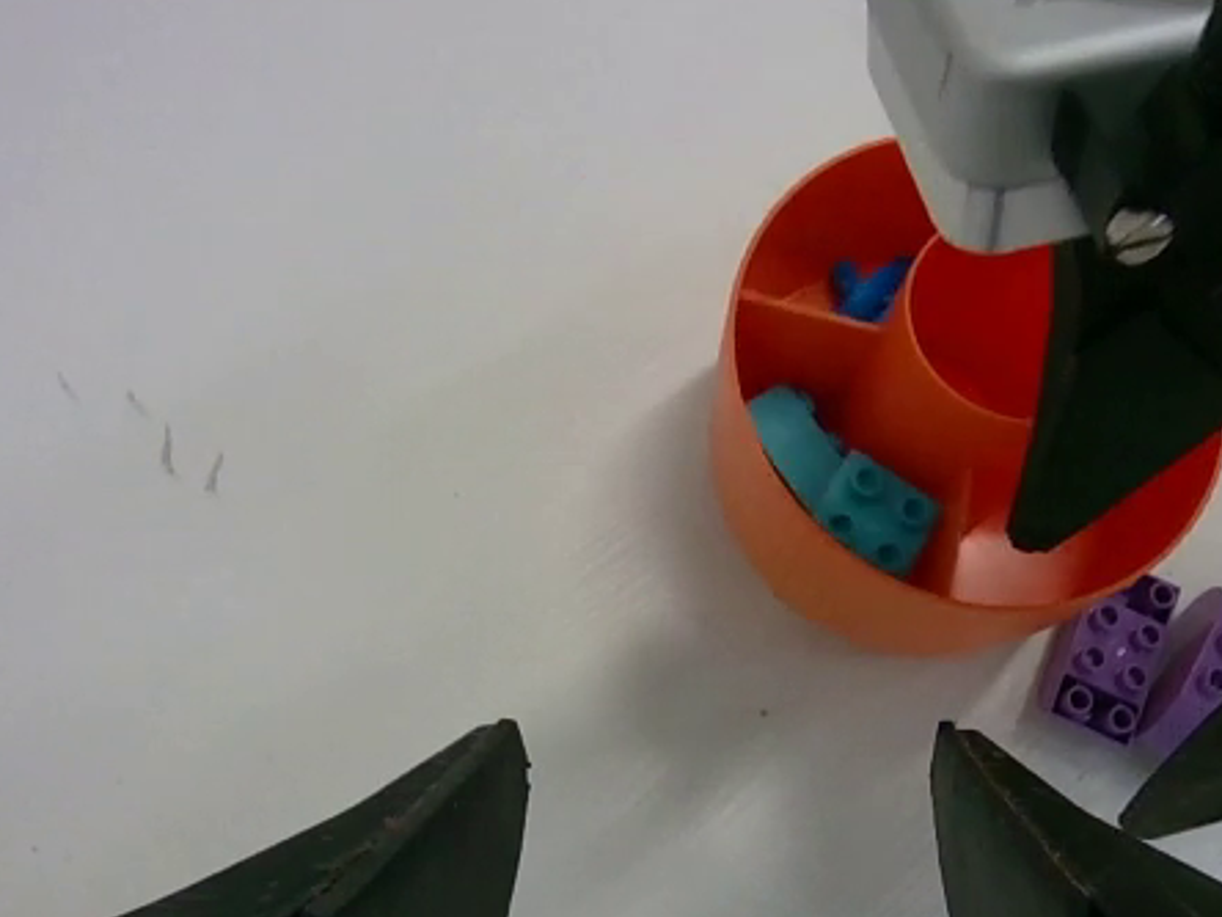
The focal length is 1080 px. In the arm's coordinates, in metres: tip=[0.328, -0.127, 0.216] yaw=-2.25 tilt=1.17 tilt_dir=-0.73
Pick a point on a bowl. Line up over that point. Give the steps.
Bowl: at (832, 579)
Where the gripper would land: (675, 866)
Gap right in the image ~ 0.042 m
Gap up in the image ~ 0.075 m
Image right, in the arm's axes = (cos(yaw), sin(yaw)) = (cos(-2.25), sin(-2.25)) = (-0.628, -0.778)
Image up, in the arm's axes = (-sin(yaw), cos(yaw)) = (0.778, -0.628)
Move = gap right * image right + gap up * image up = 0.042 * (-0.628, -0.778) + 0.075 * (0.778, -0.628) = (0.032, -0.080) m
Target = tip + move = (0.328, -0.127) + (0.032, -0.080) = (0.360, -0.207) m
Distance to move = sqrt(0.032**2 + (-0.080)**2) = 0.086 m
Lined up to begin with (within 0.02 m)? 0.086 >= 0.02, so no
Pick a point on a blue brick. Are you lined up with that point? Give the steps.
Blue brick: at (871, 282)
Where the gripper would land: (675, 866)
Gap right in the image ~ 0.059 m
Gap up in the image ~ 0.184 m
Image right, in the arm's axes = (cos(yaw), sin(yaw)) = (cos(-2.25), sin(-2.25)) = (-0.628, -0.778)
Image up, in the arm's axes = (-sin(yaw), cos(yaw)) = (0.778, -0.628)
Move = gap right * image right + gap up * image up = 0.059 * (-0.628, -0.778) + 0.184 * (0.778, -0.628) = (0.106, -0.161) m
Target = tip + move = (0.328, -0.127) + (0.106, -0.161) = (0.434, -0.288) m
Distance to move = sqrt(0.106**2 + (-0.161)**2) = 0.193 m
Lined up (within 0.02 m)? 0.193 >= 0.02, so no
